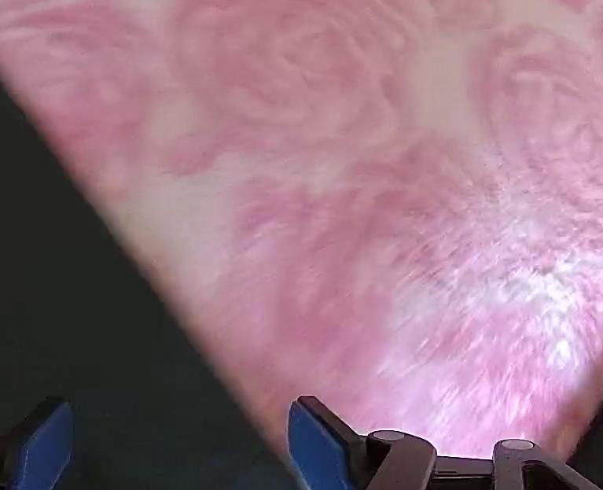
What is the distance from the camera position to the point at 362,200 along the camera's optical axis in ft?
0.861

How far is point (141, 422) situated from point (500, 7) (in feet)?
1.037

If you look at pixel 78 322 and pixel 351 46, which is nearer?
pixel 78 322

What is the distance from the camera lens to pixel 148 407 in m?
0.207

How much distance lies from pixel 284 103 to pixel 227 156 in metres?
0.041

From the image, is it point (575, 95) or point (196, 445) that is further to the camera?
point (575, 95)

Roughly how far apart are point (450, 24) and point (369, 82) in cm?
8.0

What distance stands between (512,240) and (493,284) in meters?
0.027

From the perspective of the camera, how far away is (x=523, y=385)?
0.767 feet

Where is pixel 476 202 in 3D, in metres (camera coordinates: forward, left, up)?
(0.275, -0.085, 0.020)

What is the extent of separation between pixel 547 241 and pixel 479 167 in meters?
0.049

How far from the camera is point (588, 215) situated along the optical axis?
284mm

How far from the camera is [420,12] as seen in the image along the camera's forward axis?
1.050 feet

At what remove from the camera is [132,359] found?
21.2cm

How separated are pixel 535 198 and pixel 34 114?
9.60 inches

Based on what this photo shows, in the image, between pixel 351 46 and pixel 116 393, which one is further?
pixel 351 46

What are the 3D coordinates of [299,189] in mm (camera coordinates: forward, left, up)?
(257, 0, 24)

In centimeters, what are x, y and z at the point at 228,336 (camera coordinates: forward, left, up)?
(22.5, 2.8, -3.5)

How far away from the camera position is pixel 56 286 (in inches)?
8.46

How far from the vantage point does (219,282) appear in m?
0.233

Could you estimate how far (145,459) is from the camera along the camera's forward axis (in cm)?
20.0
